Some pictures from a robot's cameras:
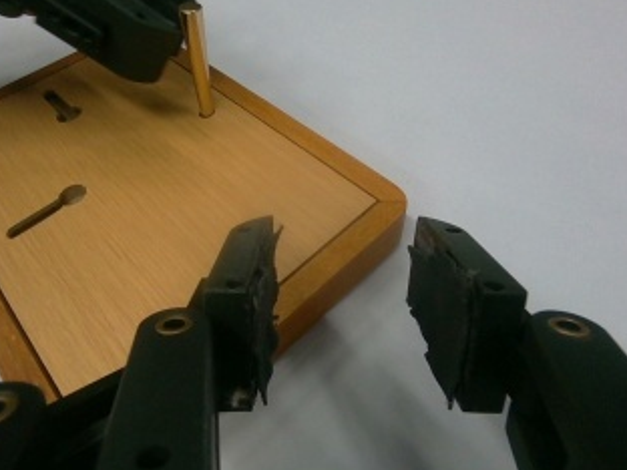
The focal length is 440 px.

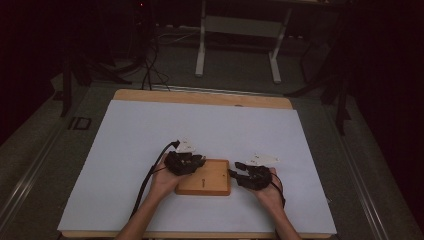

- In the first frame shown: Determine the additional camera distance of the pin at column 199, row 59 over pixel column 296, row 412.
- 3.1 centimetres
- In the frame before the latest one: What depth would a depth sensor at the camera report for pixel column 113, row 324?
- 11.9 centimetres
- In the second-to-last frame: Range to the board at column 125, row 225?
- 14.0 centimetres
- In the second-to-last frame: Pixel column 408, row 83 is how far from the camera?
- 20.9 centimetres
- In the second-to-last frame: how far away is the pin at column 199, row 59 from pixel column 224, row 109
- 2.3 centimetres
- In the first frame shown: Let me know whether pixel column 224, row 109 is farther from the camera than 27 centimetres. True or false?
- False
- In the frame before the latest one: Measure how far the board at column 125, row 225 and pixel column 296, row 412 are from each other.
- 7.9 centimetres
